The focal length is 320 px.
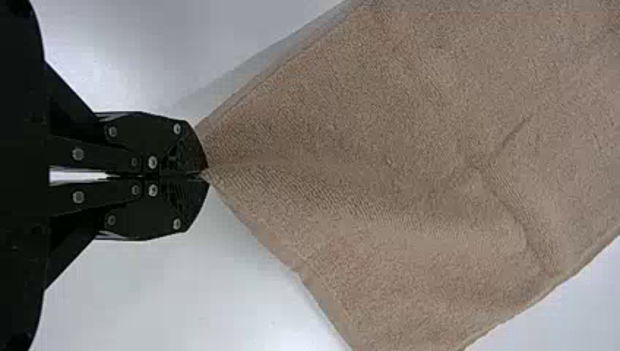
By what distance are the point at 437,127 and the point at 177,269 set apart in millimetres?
248

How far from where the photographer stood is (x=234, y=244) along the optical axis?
0.815ft

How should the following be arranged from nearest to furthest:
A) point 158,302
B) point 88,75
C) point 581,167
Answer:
point 88,75 < point 158,302 < point 581,167

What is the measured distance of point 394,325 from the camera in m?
0.302

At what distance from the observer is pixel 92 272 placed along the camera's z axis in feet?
0.762

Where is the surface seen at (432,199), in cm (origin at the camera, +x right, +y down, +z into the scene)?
(10.8, 2.3, 29.1)

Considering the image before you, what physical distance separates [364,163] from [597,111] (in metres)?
0.239

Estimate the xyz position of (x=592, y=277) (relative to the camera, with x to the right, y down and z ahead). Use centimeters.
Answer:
(28.2, 10.4, 31.9)

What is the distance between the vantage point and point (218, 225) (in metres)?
0.244

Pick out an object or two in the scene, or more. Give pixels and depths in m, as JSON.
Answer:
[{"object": "towel", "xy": [408, 160], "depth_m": 0.285}]

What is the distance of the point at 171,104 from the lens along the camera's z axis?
223 millimetres

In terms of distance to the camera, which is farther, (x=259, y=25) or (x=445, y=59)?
(x=445, y=59)

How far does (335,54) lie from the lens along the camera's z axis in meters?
0.256

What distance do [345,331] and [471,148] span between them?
20.3 cm

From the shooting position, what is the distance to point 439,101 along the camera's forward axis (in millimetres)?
280

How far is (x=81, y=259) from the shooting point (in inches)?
9.03

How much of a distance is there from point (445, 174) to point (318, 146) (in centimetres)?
12.2

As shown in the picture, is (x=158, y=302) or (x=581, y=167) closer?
(x=158, y=302)
